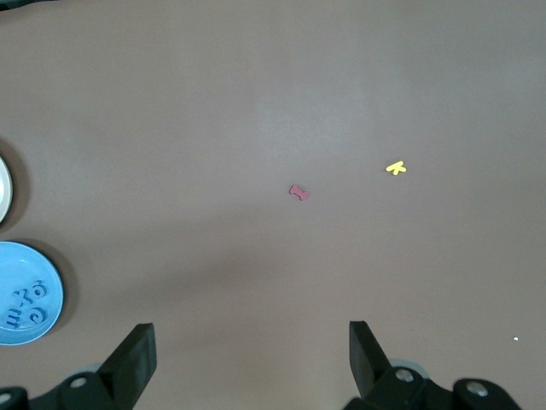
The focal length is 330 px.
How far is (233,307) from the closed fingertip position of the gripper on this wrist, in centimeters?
50.8

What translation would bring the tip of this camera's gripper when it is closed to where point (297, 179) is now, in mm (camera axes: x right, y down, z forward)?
(52, -109, 456)

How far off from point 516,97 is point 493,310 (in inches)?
16.36

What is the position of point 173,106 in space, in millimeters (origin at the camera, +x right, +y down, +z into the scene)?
(-184, -181, 597)

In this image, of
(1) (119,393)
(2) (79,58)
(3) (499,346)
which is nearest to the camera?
(1) (119,393)

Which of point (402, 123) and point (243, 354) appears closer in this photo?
point (402, 123)

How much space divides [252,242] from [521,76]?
587 millimetres

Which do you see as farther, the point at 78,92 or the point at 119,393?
the point at 78,92

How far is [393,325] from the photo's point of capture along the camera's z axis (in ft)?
2.162

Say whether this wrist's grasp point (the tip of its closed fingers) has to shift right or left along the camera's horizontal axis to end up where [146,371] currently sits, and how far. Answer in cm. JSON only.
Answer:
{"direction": "left", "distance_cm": 4.3}

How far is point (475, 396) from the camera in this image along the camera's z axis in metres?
0.092

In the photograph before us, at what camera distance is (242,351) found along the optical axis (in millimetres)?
659

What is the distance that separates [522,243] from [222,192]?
595mm

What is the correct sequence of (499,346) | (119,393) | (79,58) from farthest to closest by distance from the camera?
(499,346) > (79,58) > (119,393)

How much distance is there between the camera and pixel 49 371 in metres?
0.655

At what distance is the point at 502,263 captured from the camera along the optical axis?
25.53 inches

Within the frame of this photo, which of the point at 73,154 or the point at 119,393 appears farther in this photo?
the point at 73,154

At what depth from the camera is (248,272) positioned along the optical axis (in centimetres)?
63.9

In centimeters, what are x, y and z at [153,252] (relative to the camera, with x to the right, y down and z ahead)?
(-23.2, 8.8, 63.0)

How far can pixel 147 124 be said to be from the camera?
60.0cm

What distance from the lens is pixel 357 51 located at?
0.593 metres

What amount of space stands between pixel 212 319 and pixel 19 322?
0.370m

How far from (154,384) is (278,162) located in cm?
51.1

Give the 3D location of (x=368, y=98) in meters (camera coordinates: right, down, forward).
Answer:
(0.171, -0.197, 0.603)

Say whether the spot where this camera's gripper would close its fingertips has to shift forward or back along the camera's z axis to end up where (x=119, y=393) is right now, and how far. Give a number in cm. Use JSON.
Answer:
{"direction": "back", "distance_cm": 4.9}

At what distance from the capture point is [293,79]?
1.957 ft

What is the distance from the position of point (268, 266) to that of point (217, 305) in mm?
128
